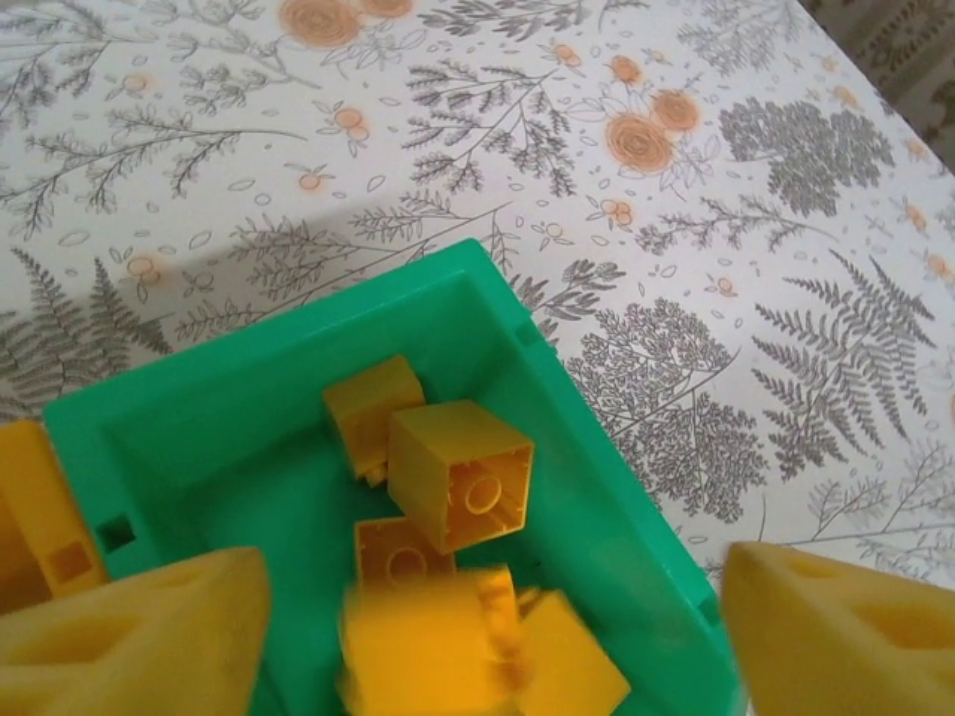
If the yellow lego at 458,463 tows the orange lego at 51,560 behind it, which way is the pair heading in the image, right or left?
Right

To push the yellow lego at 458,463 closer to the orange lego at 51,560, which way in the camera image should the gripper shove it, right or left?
Left

